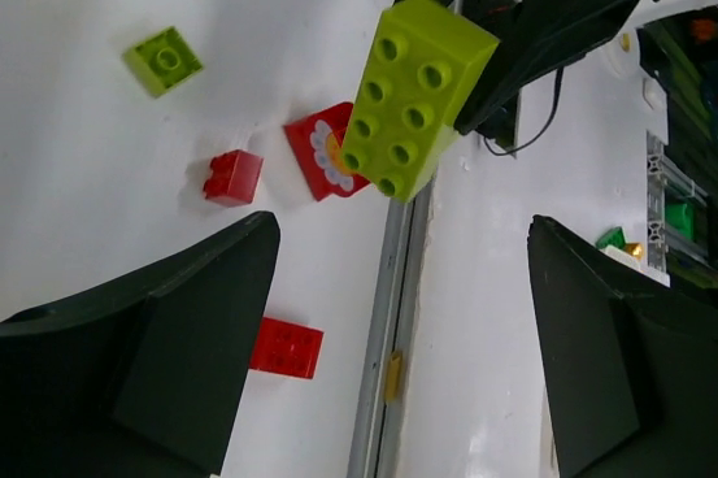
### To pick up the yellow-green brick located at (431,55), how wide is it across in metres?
about 0.031 m

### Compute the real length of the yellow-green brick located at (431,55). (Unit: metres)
about 0.062 m

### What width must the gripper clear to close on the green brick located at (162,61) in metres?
about 0.036 m

